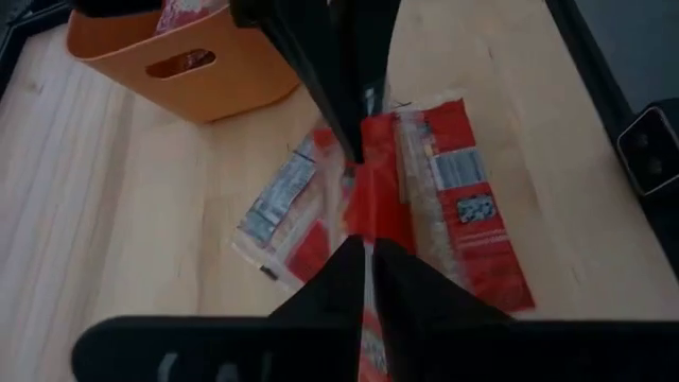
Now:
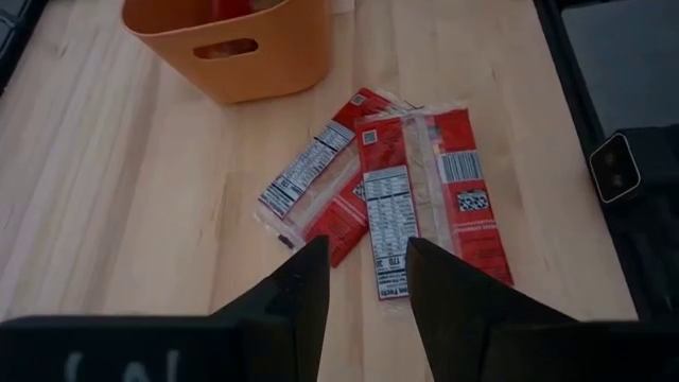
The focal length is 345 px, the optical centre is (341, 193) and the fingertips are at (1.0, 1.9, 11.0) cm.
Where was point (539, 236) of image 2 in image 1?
[562, 243]
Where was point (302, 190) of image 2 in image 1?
[283, 212]
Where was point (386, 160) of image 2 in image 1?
[373, 169]
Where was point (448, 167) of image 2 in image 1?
[443, 170]
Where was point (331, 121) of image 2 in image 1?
[310, 130]
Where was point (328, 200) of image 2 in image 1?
[311, 221]
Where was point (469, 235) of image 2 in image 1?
[475, 250]
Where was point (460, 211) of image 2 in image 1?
[462, 222]
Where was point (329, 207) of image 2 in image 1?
[313, 229]
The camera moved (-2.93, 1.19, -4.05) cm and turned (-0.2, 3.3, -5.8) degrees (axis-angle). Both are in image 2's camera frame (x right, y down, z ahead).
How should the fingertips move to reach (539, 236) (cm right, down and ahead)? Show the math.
In image 1: (562, 243)
Lens distortion: small
With the camera's turn undone = (562, 243) rotated by (0.2, -3.3, 5.8) degrees = (529, 260)
Parallax in y = 260 − 236 = 24 px
Pixels from centre = 260 − 193 = 67 px
Depth = (focal length × move down − pixels from centre × move ahead) / parallax = (345 × 1.19 − 67 × (-4.05)) / 24 = (410.55 − (-271.35)) / 24 = 681.9 / 24 = 28.4 cm
Right of the camera ≈ 16.5 cm
Down from the camera ≈ 3.5 cm
From the fingertips = (right, down, depth) − fingertips = (16.5, 3.5, 28.4) − (1.0, 1.9, 11.0) = (15.5, 1.6, 17.4) cm
If I closed now, would that point be between the fingertips? no
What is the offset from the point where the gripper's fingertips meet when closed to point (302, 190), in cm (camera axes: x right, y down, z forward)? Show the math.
In image 1: (283, 212)
Lens distortion: small
With the camera's turn undone = (283, 212) rotated by (0.2, -3.3, 5.8) degrees = (261, 204)
Parallax in x = 261 − 302 = -41 px
Pixels from centre = 261 − 341 = -80 px
Depth = (focal length × move right − pixels from centre × move ahead) / parallax = (345 × (-2.93) − (-80) × (-4.05)) / (-41) = (-1010.85 − 324) / (-41) = -1334.85 / (-41) = 32.6 cm
Right of the camera = (x − centre x) × depth / focal length = (302 − 341) × 32.6 / 345 = -3.7 cm
Down from the camera = (y − centre y) × depth / focal length = (190 − 193) × 32.6 / 345 = -0.3 cm
From the fingertips = (right, down, depth) − fingertips = (-3.7, -0.3, 32.6) − (1.0, 1.9, 11.0) = (-4.7, -2.2, 21.6) cm
If I closed now, would that point be between the fingertips? no
